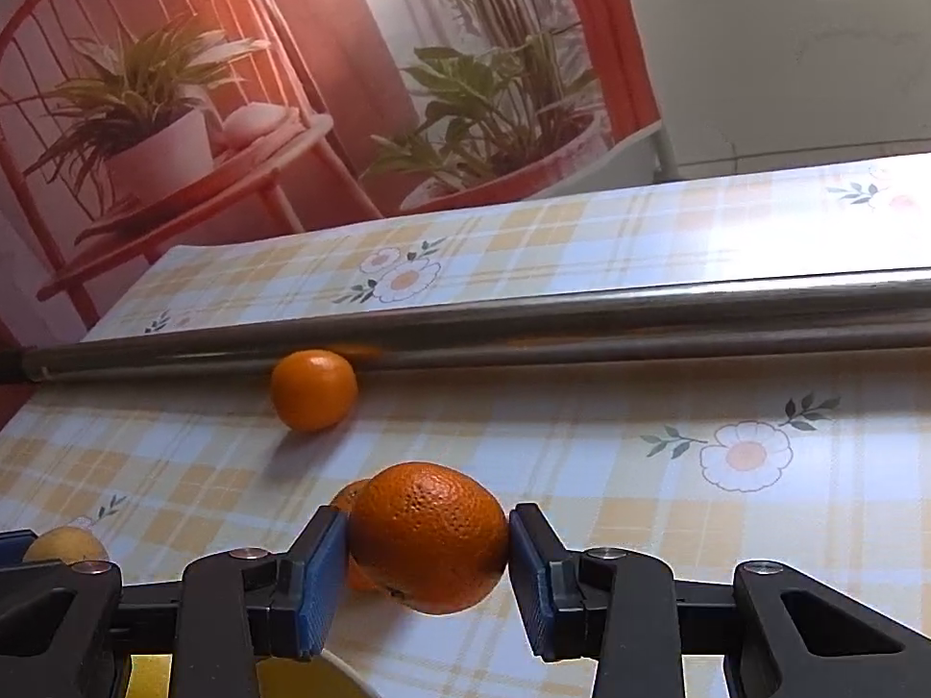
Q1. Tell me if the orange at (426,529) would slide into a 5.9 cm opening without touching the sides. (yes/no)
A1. yes

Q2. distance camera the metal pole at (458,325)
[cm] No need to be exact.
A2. 30 cm

